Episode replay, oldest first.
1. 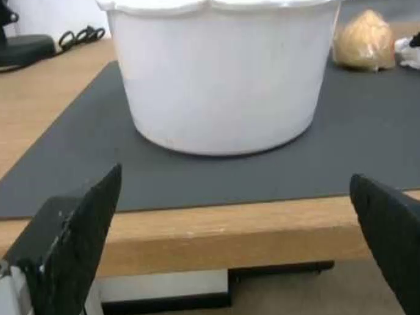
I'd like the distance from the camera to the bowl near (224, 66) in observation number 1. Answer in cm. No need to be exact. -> approx. 21 cm
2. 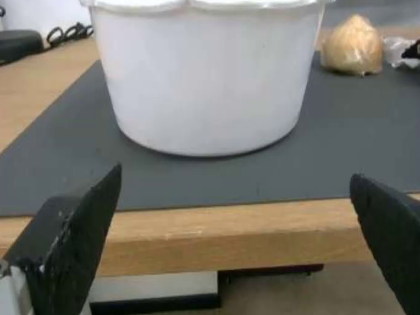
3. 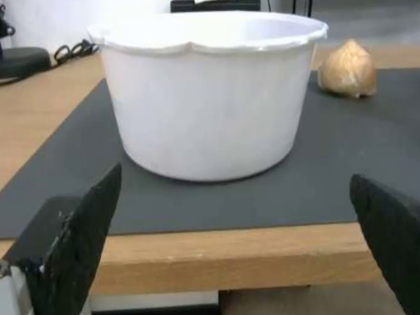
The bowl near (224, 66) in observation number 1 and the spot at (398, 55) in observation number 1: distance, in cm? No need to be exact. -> approx. 35 cm
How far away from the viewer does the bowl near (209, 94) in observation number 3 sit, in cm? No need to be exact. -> approx. 22 cm
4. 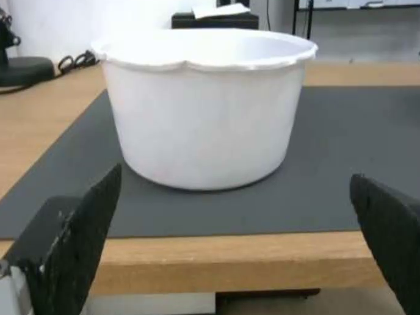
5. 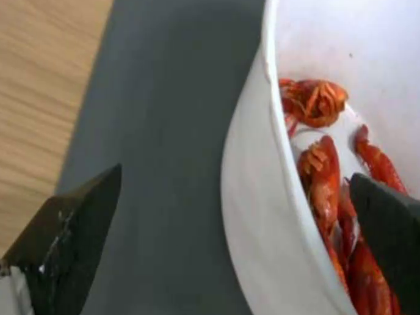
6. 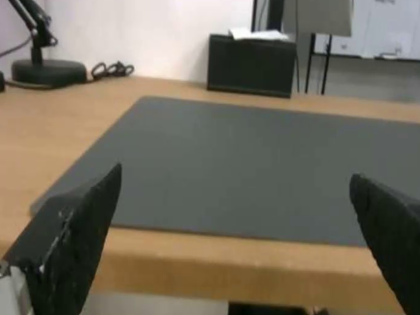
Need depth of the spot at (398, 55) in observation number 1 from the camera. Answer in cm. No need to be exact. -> approx. 43 cm
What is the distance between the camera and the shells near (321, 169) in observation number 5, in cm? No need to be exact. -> approx. 20 cm
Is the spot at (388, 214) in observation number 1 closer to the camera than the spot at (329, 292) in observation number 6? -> yes
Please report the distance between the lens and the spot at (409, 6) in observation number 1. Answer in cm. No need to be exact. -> approx. 290 cm
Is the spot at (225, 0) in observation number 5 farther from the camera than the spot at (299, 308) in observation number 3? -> no
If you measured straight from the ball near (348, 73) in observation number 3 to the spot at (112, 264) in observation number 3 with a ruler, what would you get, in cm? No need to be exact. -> approx. 37 cm
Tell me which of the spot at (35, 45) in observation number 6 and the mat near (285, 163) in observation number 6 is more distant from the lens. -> the spot at (35, 45) in observation number 6
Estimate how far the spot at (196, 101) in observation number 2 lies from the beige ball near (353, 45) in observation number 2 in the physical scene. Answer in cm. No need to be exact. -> approx. 29 cm
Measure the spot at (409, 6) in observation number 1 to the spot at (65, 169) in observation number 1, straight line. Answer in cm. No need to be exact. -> approx. 353 cm
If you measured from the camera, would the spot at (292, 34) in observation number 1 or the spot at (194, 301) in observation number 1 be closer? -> the spot at (292, 34) in observation number 1
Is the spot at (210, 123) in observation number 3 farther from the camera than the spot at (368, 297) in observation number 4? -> no
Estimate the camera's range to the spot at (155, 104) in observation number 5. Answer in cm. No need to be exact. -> approx. 21 cm
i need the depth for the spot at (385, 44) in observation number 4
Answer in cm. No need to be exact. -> approx. 301 cm
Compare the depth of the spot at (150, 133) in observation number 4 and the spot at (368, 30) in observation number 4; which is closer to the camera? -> the spot at (150, 133) in observation number 4
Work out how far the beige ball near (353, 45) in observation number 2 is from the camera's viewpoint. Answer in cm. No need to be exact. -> approx. 41 cm
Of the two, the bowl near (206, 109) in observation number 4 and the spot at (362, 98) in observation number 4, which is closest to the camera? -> the bowl near (206, 109) in observation number 4
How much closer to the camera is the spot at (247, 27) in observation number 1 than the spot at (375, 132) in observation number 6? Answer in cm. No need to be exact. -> 28 cm
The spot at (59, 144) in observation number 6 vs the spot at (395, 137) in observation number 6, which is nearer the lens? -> the spot at (59, 144) in observation number 6
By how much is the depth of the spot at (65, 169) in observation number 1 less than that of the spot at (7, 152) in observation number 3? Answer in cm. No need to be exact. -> 8 cm
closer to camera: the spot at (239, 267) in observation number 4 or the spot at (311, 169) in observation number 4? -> the spot at (239, 267) in observation number 4
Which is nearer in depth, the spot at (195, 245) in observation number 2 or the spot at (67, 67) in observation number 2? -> the spot at (195, 245) in observation number 2
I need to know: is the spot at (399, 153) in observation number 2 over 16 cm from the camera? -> yes
